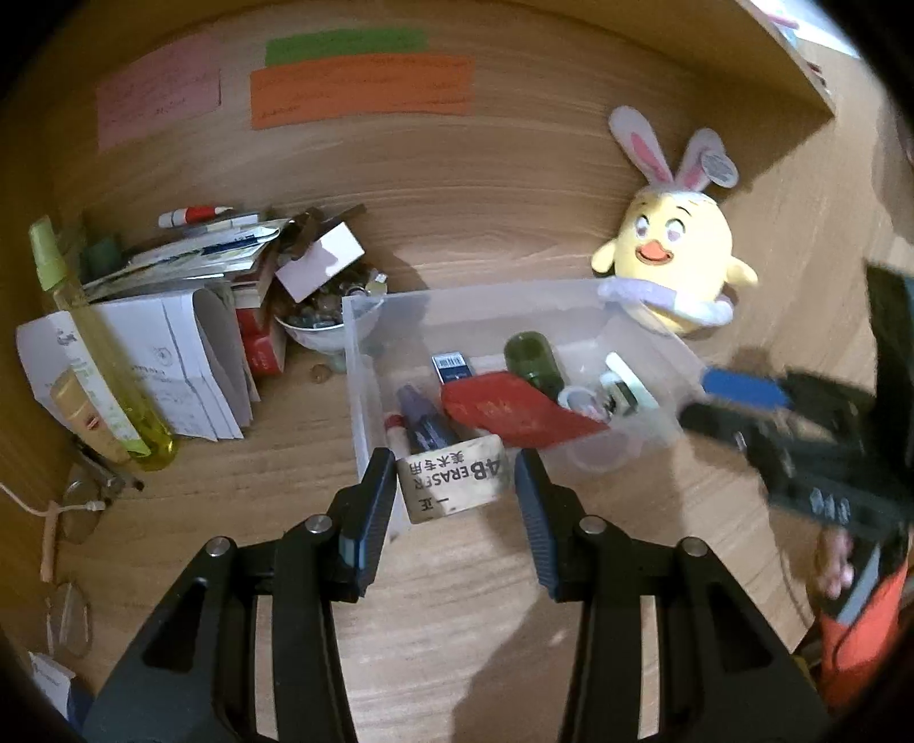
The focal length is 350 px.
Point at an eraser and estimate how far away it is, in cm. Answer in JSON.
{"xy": [455, 479], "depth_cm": 11.9}
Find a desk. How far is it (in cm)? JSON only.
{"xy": [457, 600], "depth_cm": 17.2}
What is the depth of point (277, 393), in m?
0.28
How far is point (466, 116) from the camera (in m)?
0.28
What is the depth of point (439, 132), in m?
0.28
